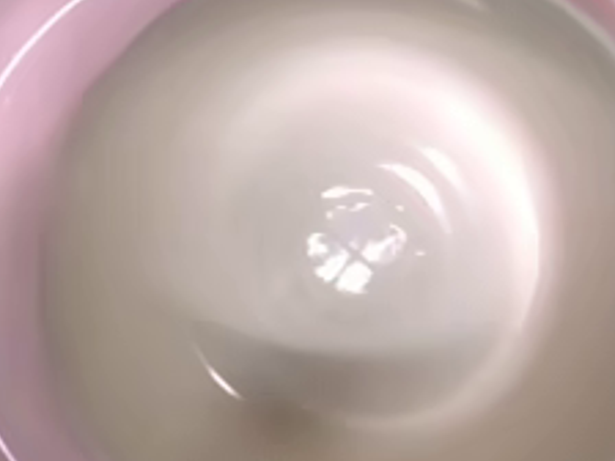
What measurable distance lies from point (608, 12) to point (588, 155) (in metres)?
0.031

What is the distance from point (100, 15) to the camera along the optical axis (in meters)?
0.197

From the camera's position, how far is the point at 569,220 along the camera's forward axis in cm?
20.5

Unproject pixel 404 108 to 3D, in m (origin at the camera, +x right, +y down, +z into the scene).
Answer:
(0.022, -0.027, 0.204)

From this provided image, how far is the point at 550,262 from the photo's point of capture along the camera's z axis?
207 mm

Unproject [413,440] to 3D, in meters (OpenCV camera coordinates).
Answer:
(0.025, 0.050, 0.209)

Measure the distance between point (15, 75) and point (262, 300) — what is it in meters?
0.073

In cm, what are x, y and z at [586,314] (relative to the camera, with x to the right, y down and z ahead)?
(6.4, 1.9, 20.0)

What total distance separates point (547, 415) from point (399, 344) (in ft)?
0.124

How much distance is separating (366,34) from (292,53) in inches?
0.67

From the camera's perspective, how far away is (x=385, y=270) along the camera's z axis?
20.8 centimetres

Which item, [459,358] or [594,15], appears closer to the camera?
[594,15]

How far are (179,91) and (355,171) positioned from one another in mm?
43

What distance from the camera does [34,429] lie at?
20.8 centimetres

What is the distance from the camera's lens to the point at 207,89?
202 millimetres

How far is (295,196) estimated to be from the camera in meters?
0.206

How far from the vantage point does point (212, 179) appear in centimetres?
20.5

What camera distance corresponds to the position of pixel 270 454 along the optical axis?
202mm
